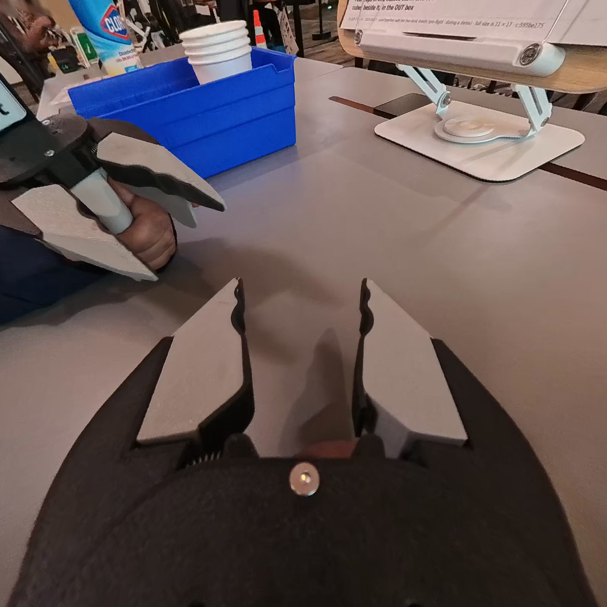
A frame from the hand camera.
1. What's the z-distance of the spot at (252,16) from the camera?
Estimated at 260.9 cm.
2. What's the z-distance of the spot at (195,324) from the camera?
Estimated at 9.6 cm.
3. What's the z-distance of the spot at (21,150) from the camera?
Estimated at 16.2 cm.
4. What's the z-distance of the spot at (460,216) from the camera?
Estimated at 26.0 cm.
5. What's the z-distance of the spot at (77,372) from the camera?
Estimated at 20.4 cm.
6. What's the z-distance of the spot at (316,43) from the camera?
Estimated at 441.2 cm.
